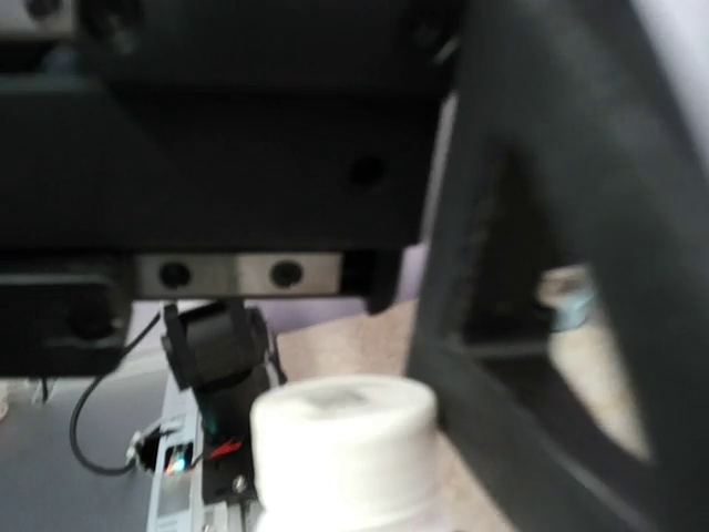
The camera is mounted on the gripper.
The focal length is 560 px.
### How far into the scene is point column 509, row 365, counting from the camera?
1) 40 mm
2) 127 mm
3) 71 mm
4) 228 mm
3)

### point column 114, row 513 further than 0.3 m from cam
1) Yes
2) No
1)

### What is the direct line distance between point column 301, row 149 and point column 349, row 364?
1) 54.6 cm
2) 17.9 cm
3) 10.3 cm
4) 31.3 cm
1)

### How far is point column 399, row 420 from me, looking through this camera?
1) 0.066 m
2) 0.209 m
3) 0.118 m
1)

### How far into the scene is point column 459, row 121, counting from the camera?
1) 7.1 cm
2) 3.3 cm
1)

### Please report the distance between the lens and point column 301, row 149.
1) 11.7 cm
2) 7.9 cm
2)

